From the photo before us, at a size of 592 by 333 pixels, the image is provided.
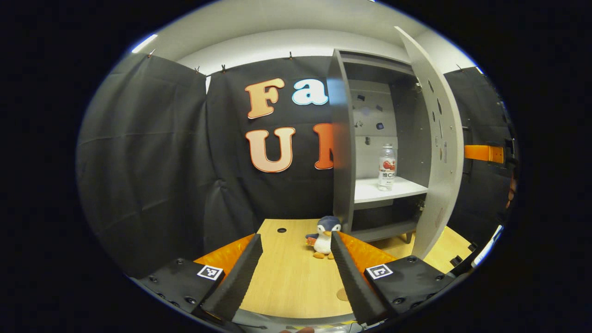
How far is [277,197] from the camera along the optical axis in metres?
0.979

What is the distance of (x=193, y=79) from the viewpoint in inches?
28.66

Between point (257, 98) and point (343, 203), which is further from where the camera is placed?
point (257, 98)

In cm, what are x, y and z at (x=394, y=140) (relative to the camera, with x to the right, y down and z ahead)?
(55.5, -17.5, 67.1)

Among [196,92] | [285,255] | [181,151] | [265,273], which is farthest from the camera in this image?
[196,92]

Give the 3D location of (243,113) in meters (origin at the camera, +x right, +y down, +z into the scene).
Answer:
(-0.361, -0.438, 0.936)

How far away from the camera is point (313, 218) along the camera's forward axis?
0.976 m

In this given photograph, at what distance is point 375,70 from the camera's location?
441 millimetres

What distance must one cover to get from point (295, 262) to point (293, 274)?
83mm

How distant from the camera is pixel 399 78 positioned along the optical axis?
0.478 m

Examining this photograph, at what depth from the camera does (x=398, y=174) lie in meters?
0.674

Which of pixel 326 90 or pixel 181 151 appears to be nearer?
pixel 181 151

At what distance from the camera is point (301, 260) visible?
0.547 meters

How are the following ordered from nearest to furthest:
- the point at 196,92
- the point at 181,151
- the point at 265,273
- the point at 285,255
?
1. the point at 265,273
2. the point at 285,255
3. the point at 181,151
4. the point at 196,92

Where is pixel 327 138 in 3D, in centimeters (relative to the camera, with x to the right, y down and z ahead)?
(20.6, -20.6, 88.8)

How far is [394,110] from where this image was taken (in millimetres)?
647

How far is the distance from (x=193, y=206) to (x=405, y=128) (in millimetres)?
1294

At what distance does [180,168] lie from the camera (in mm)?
672

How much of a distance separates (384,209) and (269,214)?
0.762 m

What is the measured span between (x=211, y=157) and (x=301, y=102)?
74.6cm

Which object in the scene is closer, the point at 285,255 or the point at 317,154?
the point at 285,255

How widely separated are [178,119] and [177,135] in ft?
0.390

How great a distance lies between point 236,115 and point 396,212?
1.232 metres
